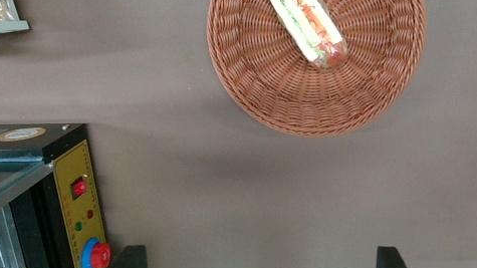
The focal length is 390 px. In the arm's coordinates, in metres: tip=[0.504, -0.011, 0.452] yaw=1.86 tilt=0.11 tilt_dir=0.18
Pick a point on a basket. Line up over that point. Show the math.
Basket: at (261, 81)
Where the gripper would land: (287, 82)
Error right in the picture ~ -0.038 m
Error up in the picture ~ 0.001 m
Picture right, in the arm's axes = (cos(yaw), sin(yaw)) = (cos(1.86), sin(1.86)) = (-0.285, 0.958)
Picture up, in the arm's axes = (-sin(yaw), cos(yaw)) = (-0.958, -0.285)
Move = error right * picture right + error up * picture up = -0.038 * (-0.285, 0.958) + 0.001 * (-0.958, -0.285) = (0.010, -0.037) m
Target = tip + move = (0.504, -0.011) + (0.010, -0.037) = (0.514, -0.048) m
Length of the move = sqrt(0.010**2 + (-0.037)**2) = 0.038 m
Lined up before moving (within 0.02 m)? 0.038 >= 0.02, so no
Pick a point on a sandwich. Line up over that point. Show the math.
Sandwich: at (306, 16)
Where the gripper would land: (287, 82)
Error right in the picture ~ 0.027 m
Error up in the picture ~ 0.095 m
Picture right, in the arm's axes = (cos(yaw), sin(yaw)) = (cos(1.86), sin(1.86)) = (-0.285, 0.958)
Picture up, in the arm's axes = (-sin(yaw), cos(yaw)) = (-0.958, -0.285)
Move = error right * picture right + error up * picture up = 0.027 * (-0.285, 0.958) + 0.095 * (-0.958, -0.285) = (-0.099, -0.001) m
Target = tip + move = (0.504, -0.011) + (-0.099, -0.001) = (0.405, -0.012) m
Length of the move = sqrt((-0.099)**2 + (-0.001)**2) = 0.099 m
Lined up before moving (within 0.02 m)? 0.099 >= 0.02, so no
